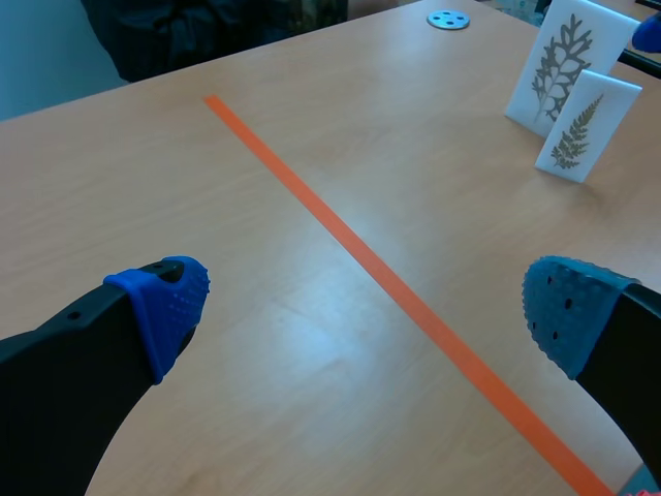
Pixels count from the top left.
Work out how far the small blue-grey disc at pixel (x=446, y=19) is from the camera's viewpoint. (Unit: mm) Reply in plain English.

The distance from the camera to the small blue-grey disc at pixel (x=446, y=19) is 728 mm.

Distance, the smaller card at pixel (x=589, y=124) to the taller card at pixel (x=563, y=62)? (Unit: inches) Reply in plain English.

The smaller card at pixel (x=589, y=124) and the taller card at pixel (x=563, y=62) sit about 3.4 in from each other.

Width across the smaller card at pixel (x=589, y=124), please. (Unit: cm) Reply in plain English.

In reality, the smaller card at pixel (x=589, y=124) is 5.7 cm wide.

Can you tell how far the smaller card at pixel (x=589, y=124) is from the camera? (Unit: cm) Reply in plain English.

The smaller card at pixel (x=589, y=124) is at a depth of 41.8 cm.

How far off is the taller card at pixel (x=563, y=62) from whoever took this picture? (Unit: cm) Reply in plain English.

Seen from the camera, the taller card at pixel (x=563, y=62) lies at a depth of 44.9 cm.

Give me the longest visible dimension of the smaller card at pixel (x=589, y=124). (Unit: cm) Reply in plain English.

The span of the smaller card at pixel (x=589, y=124) along its longest direction is 11.3 cm.

